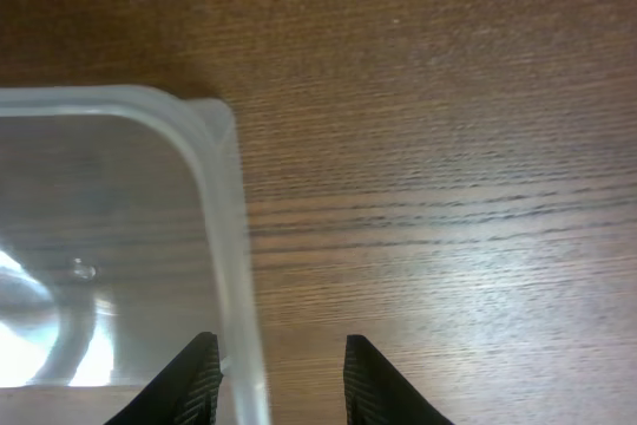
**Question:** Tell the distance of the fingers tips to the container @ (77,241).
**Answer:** ~14.2 centimetres.

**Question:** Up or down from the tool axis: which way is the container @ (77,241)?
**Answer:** Down.

